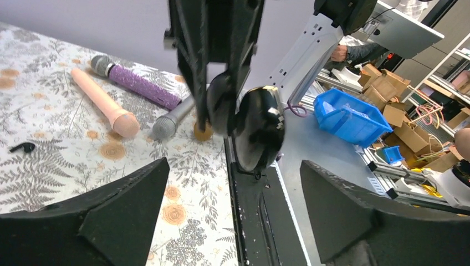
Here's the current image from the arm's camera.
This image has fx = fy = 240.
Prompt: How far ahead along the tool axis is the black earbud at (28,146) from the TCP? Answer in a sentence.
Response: The remaining forward travel before the fingers are even with the black earbud at (28,146) is 149 millimetres.

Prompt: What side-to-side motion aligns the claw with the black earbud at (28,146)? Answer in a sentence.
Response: The off-center distance of the black earbud at (28,146) from the gripper centerline is 334 millimetres to the left.

